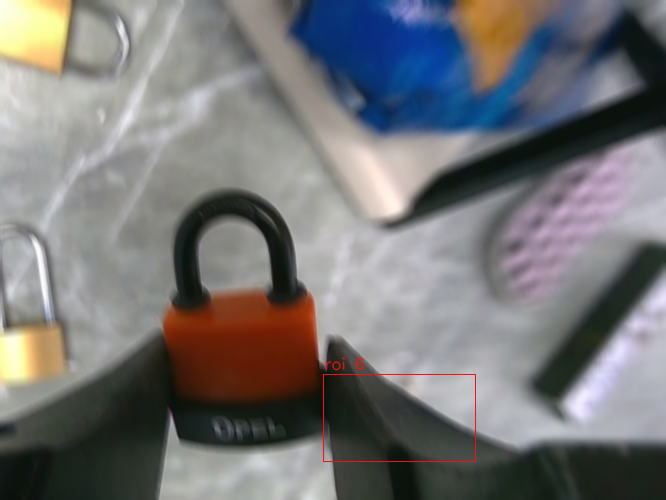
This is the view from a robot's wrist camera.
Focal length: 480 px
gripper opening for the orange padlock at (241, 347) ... 4.1 centimeters.
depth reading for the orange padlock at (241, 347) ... 12.7 centimeters.
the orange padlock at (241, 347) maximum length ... 7.1 centimeters.
